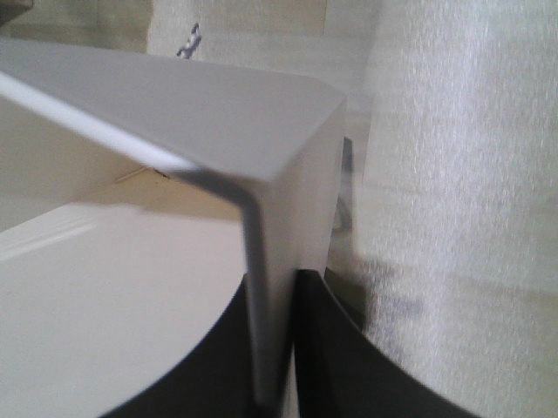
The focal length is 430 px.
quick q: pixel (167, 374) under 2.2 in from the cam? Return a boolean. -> False
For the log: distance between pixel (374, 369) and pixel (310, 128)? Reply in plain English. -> It comes to 2.5 in.
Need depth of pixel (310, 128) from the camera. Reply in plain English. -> About 4.5 in.
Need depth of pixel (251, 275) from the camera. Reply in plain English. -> Close to 3.8 in.
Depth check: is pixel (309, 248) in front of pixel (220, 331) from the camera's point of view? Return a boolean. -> False
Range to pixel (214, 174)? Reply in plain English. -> Around 2.7 in.
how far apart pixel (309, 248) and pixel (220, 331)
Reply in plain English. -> Just about 2.9 in.
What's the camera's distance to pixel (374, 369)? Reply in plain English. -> About 2.8 in.
